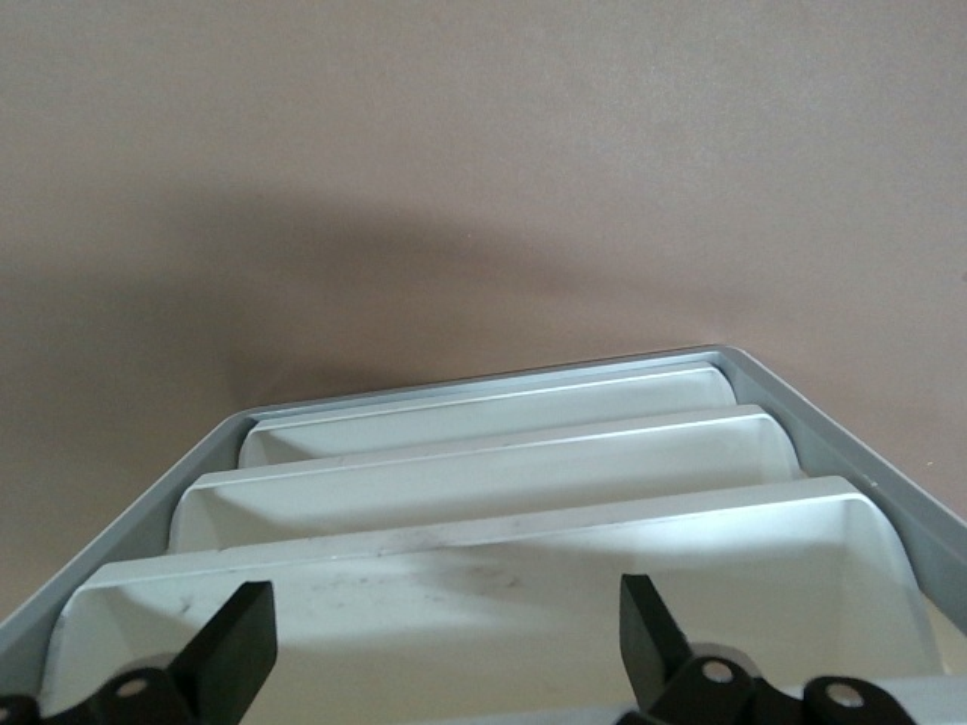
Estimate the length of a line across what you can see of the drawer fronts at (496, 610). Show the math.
True size: about 25.2 cm
Edge pixels: (49, 652), (911, 572)
Apparent size = sqrt((911 - 49)^2 + (652 - 572)^2) = 866 px
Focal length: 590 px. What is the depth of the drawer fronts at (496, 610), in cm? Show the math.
Distance = focal length * true size / apparent size = 590 * 25.2 / 866 = 17.2 cm
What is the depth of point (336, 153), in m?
0.283
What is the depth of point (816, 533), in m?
0.169
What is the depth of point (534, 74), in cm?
27.0
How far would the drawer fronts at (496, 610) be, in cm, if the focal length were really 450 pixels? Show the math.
Distance = focal length * true size / apparent size = 450 * 25.2 / 866 = 13.1 cm
